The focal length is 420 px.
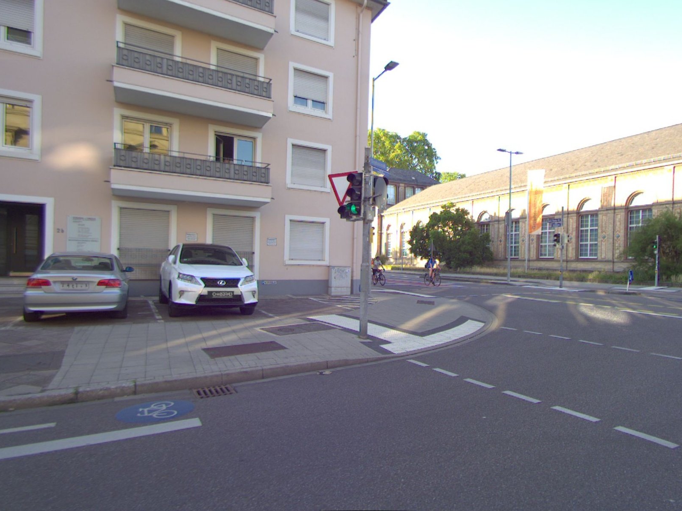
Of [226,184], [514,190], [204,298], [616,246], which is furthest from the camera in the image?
[514,190]

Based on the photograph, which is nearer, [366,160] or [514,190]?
[366,160]

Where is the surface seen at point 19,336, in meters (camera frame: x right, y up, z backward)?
(-5.15, -1.26, -7.11)

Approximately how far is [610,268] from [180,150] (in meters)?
32.6

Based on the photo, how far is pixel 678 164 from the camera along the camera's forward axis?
106 ft

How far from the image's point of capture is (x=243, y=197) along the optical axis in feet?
44.4

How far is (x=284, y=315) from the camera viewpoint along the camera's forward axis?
10034 millimetres

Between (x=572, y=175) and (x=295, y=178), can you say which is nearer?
(x=295, y=178)

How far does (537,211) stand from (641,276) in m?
11.7

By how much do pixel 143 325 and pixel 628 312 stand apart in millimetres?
13037

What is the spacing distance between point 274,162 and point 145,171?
4.37 metres

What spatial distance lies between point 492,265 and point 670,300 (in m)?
28.9

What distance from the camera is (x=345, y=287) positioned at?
52.5 feet

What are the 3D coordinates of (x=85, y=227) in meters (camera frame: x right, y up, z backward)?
(-7.34, 0.77, -12.65)

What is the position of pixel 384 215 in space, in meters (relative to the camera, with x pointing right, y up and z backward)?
(8.05, 7.09, -77.25)

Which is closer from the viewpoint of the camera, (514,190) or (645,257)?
(645,257)

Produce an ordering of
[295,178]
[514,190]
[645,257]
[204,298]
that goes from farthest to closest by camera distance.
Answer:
[514,190]
[645,257]
[295,178]
[204,298]

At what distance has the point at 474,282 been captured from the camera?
2596cm

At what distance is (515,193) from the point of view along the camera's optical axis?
1904 inches

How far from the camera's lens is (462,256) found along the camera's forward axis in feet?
161

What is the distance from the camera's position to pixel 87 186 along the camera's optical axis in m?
12.6

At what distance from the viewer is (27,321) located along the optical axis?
8471 millimetres

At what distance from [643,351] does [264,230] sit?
11.5 metres
